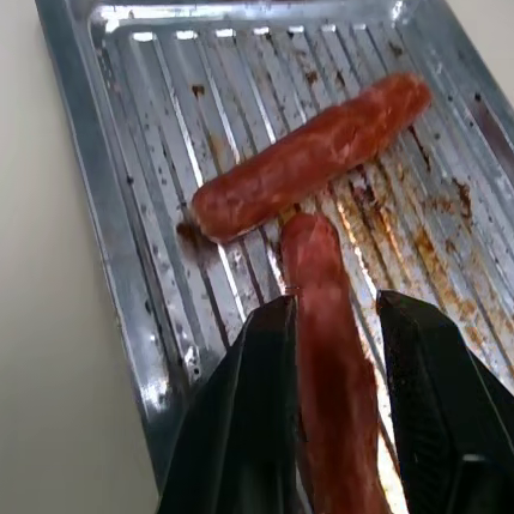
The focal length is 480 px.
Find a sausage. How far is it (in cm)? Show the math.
Location: (354, 131)
Opposite edges: (296, 130), (327, 181)
Span in the image = sqrt((327 - 296)^2 + (181 - 130)^2) = 60 px
True span: about 1.7 cm
Distance = focal length * true span / span in the image = 480 * 1.7 / 60 = 13.6 cm
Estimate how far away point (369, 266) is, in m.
0.143
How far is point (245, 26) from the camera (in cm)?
15.9
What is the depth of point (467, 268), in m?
0.154
